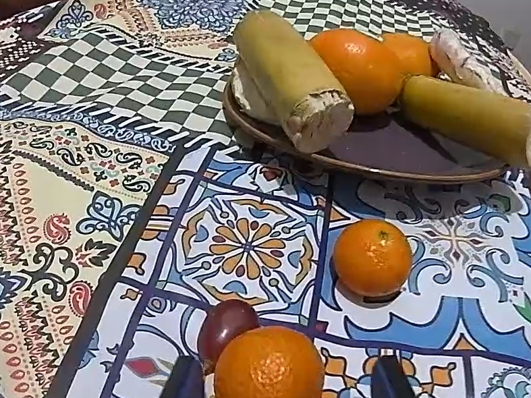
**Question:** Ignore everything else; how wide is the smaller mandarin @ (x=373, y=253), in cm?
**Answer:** approx. 3.2 cm

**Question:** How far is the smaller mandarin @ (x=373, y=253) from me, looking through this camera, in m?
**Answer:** approx. 0.161 m

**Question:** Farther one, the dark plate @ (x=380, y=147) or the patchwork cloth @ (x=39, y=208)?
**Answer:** the dark plate

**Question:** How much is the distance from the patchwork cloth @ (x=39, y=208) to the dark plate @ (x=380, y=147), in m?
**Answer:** approx. 0.190 m

